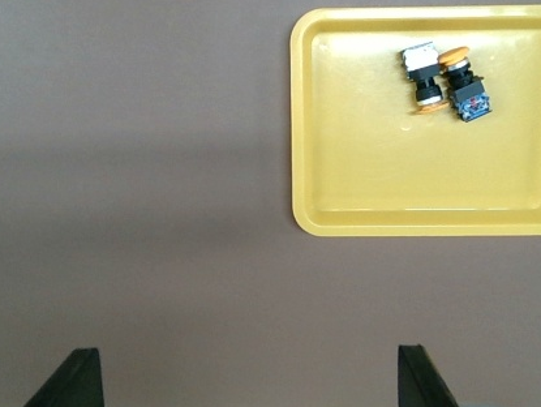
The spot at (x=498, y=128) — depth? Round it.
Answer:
59cm
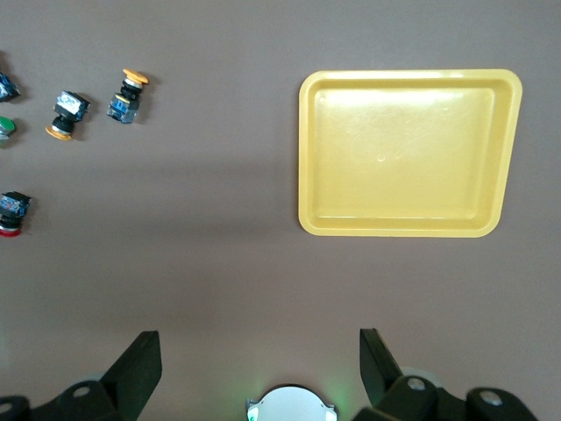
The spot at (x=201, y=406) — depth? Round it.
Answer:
74cm
